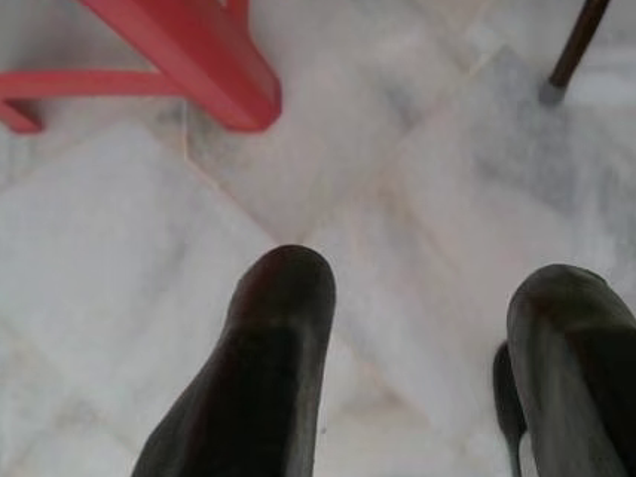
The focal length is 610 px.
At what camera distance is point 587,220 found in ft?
2.022

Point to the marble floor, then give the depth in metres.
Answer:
[390, 192], 0.659 metres

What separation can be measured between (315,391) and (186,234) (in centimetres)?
63.2

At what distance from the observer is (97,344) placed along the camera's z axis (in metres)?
0.709

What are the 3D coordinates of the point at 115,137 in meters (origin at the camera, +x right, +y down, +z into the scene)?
(-0.234, -0.115, 0.727)

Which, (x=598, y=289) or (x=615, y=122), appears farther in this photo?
(x=615, y=122)

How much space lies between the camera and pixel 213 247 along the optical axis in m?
0.692

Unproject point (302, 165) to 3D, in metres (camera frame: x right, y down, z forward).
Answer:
(-0.017, -0.080, 0.680)

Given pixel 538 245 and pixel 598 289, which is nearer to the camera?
pixel 598 289

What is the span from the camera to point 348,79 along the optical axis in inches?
26.74

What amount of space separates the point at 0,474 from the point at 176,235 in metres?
0.346

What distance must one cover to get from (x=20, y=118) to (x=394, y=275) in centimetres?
45.4

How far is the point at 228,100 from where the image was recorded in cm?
61.7

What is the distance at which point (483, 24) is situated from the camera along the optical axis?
655 mm

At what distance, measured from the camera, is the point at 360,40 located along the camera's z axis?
0.681 meters

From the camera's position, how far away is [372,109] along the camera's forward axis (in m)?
0.671

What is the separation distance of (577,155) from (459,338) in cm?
23.4

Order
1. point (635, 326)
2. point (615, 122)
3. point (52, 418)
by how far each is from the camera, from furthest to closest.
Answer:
point (52, 418) → point (615, 122) → point (635, 326)
